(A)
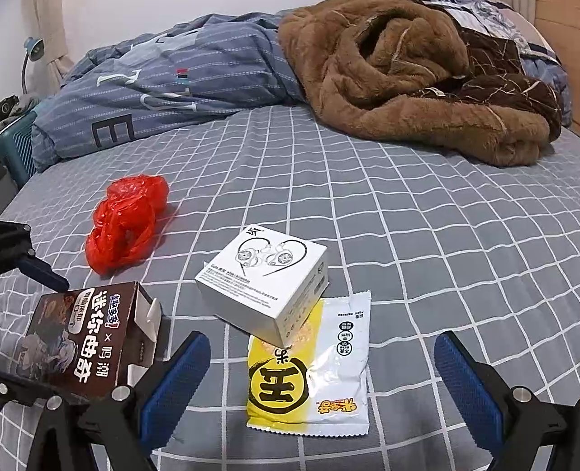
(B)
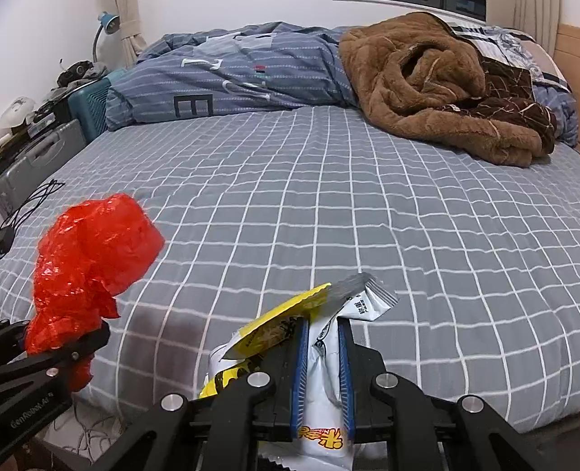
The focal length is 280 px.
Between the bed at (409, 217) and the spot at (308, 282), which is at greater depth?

bed at (409, 217)

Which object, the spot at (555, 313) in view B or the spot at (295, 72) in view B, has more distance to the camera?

spot at (295, 72) in view B

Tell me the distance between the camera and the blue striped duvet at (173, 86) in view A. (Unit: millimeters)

609

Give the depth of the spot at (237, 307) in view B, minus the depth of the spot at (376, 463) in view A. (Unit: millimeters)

145

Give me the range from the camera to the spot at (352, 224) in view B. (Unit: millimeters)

354

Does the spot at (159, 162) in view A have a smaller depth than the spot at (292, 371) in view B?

No.

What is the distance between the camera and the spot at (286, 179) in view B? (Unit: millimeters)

454

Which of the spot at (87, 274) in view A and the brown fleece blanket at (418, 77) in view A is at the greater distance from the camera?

brown fleece blanket at (418, 77) in view A

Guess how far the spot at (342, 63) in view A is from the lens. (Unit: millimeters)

495

